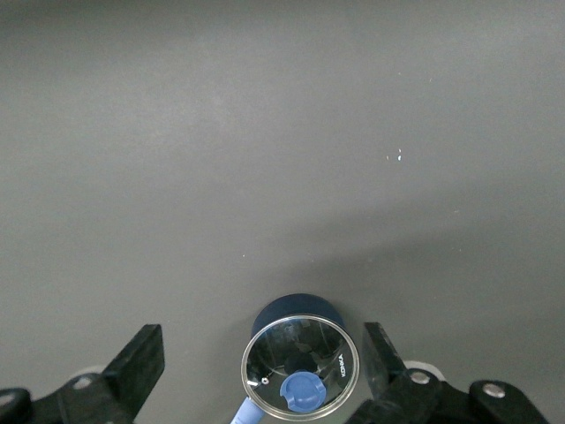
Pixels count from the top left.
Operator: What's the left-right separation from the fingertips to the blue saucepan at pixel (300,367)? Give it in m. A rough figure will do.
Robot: right: 0.03 meters
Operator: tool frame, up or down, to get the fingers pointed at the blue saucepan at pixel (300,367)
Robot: down
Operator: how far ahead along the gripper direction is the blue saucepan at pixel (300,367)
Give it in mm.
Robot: approximately 299 millimeters
